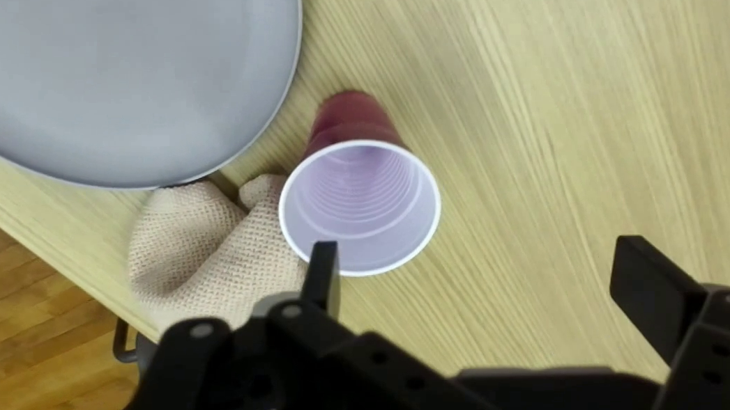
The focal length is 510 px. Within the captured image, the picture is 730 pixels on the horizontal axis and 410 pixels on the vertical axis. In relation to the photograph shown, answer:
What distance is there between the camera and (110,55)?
13.50 inches

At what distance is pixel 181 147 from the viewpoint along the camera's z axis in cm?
37.9

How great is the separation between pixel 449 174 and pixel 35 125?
307 millimetres

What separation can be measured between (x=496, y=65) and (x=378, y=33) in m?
0.09

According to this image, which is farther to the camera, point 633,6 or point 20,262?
point 20,262

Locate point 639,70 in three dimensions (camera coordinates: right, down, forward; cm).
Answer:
(20.8, -10.2, 37.9)

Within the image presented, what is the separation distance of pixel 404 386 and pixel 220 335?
43mm

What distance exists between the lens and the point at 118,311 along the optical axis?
1.556 ft

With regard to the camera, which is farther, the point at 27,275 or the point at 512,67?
the point at 27,275

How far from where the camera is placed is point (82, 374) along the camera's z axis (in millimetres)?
1552

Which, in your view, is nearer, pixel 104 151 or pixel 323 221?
pixel 323 221

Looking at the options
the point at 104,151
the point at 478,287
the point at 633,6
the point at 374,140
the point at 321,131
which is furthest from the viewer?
the point at 478,287

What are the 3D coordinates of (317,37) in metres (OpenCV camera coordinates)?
(-0.032, -0.115, 0.350)

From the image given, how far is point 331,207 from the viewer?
0.35 metres

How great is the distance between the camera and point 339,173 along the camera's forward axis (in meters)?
0.39

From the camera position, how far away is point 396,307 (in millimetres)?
498

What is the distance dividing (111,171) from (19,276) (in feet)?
3.94

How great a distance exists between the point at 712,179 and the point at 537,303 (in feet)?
0.63

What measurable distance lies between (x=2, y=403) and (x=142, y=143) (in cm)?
167.6

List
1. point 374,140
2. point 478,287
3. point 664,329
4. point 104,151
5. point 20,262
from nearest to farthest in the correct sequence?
point 664,329 < point 374,140 < point 104,151 < point 478,287 < point 20,262

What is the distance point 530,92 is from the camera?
383 millimetres

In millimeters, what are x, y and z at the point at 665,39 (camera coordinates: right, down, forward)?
(221, -122, 367)

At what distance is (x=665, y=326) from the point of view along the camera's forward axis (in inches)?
5.06
